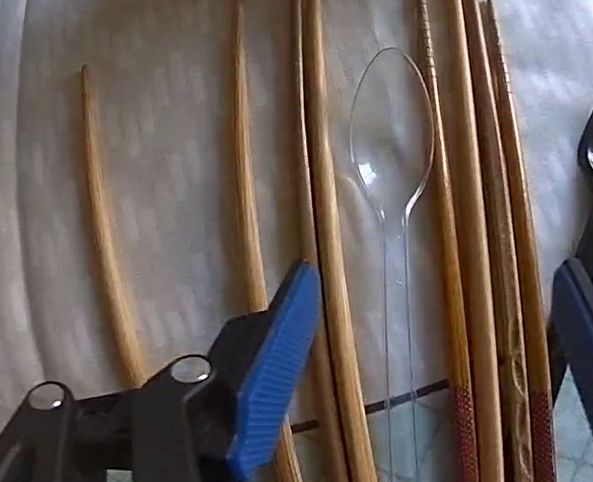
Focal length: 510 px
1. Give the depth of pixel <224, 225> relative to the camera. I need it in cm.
17 centimetres
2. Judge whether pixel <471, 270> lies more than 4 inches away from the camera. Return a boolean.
True
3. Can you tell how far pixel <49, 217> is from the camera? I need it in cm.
17 centimetres
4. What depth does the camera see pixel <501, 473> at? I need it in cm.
15 centimetres
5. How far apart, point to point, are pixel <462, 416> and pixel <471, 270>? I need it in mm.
48 millimetres
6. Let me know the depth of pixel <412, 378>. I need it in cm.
16 centimetres
